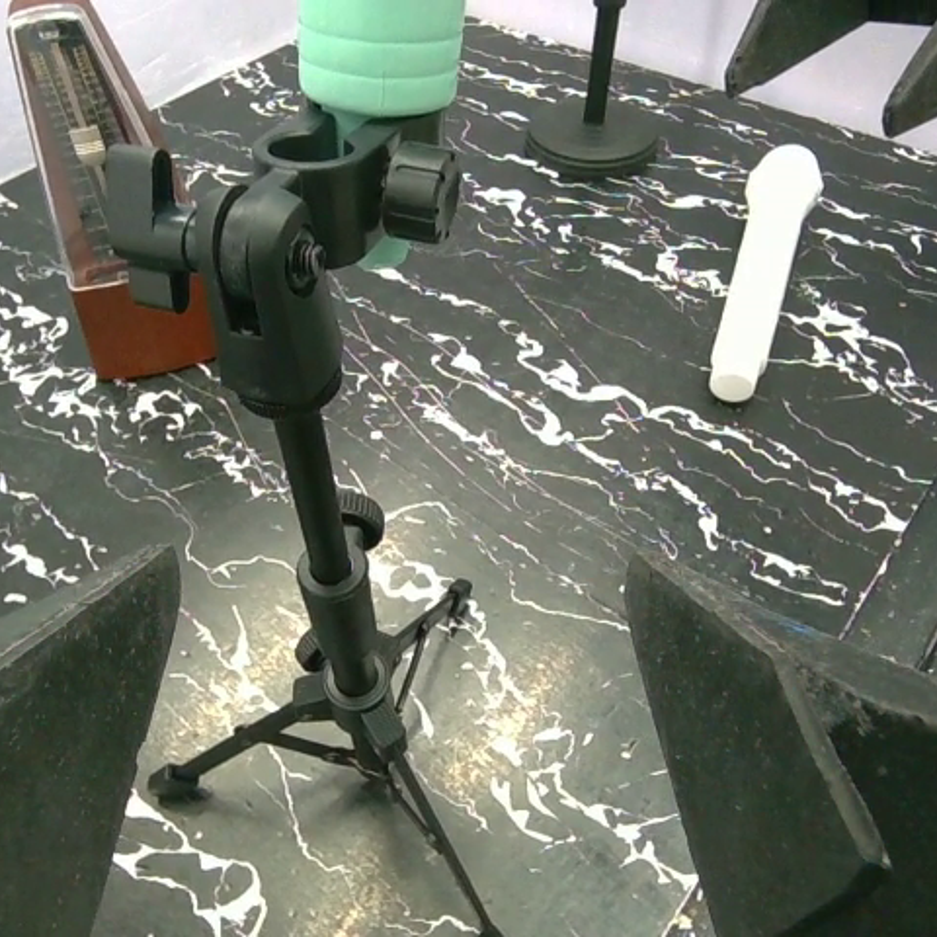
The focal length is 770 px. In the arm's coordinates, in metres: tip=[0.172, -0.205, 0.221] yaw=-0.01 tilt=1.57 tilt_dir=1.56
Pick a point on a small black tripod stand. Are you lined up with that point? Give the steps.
Small black tripod stand: pixel (262, 243)
Where the gripper would land if lowered vertically: (420, 848)
Offset right in the picture ≈ -0.020 m
Offset up in the picture ≈ 0.021 m
Picture right, in the arm's axes = (cos(yaw), sin(yaw)) = (cos(-0.01), sin(-0.01)) = (1.000, -0.010)
Picture up, in the arm's axes = (-sin(yaw), cos(yaw)) = (0.010, 1.000)
Move = offset right × picture right + offset up × picture up = -0.020 × (1.000, -0.010) + 0.021 × (0.010, 1.000) = (-0.020, 0.021) m
New position = tip + move = (0.172, -0.205) + (-0.020, 0.021) = (0.152, -0.184) m
Distance to move = √((-0.020)² + 0.021²) = 0.029 m
Lined up (within 0.02 m)? 0.029 ≥ 0.02, so no
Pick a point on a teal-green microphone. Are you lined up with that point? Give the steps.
Teal-green microphone: pixel (375, 57)
Where the gripper would land if lowered vertically: (420, 848)
Offset right in the picture ≈ -0.004 m
Offset up in the picture ≈ 0.066 m
Picture right, in the arm's axes = (cos(yaw), sin(yaw)) = (cos(-0.01), sin(-0.01)) = (1.000, -0.010)
Picture up, in the arm's axes = (-sin(yaw), cos(yaw)) = (0.010, 1.000)
Move = offset right × picture right + offset up × picture up = -0.004 × (1.000, -0.010) + 0.066 × (0.010, 1.000) = (-0.003, 0.066) m
New position = tip + move = (0.172, -0.205) + (-0.003, 0.066) = (0.169, -0.139) m
Distance to move = √((-0.003)² + 0.066²) = 0.066 m
Lined up (within 0.02 m)? 0.066 ≥ 0.02, so no
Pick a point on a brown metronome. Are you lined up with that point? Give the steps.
Brown metronome: pixel (84, 106)
Where the gripper would land if lowered vertically: (420, 848)
Offset right in the picture ≈ -0.169 m
Offset up in the picture ≈ 0.313 m
Picture right, in the arm's axes = (cos(yaw), sin(yaw)) = (cos(-0.01), sin(-0.01)) = (1.000, -0.010)
Picture up, in the arm's axes = (-sin(yaw), cos(yaw)) = (0.010, 1.000)
Move = offset right × picture right + offset up × picture up = -0.169 × (1.000, -0.010) + 0.313 × (0.010, 1.000) = (-0.166, 0.315) m
New position = tip + move = (0.172, -0.205) + (-0.166, 0.315) = (0.006, 0.110) m
Distance to move = √((-0.166)² + 0.315²) = 0.356 m
Lined up (within 0.02 m)? 0.356 ≥ 0.02, so no
